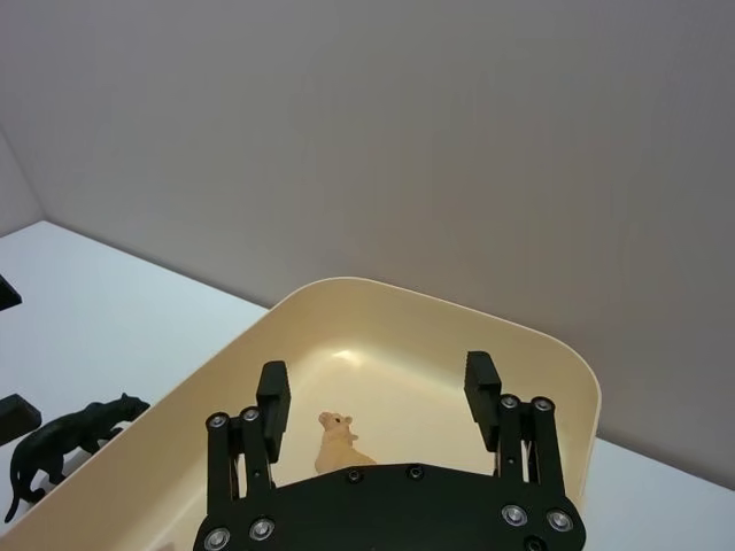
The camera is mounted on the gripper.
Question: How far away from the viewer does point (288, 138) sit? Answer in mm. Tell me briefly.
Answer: Measured from the camera, point (288, 138) is 369 mm away.

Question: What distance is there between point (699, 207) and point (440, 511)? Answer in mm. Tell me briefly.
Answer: The straight-line distance between point (699, 207) and point (440, 511) is 235 mm.

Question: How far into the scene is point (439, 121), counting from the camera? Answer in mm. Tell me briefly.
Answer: Looking through the camera, point (439, 121) is about 296 mm away.

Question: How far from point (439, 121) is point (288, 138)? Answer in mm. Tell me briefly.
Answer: Point (439, 121) lies at a distance from point (288, 138) of about 134 mm.

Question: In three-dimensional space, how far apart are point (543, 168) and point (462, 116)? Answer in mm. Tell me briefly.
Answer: Measured in 3D, the distance from point (543, 168) to point (462, 116) is 61 mm.

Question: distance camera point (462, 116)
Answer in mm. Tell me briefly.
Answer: The camera sees point (462, 116) at a depth of 287 mm.

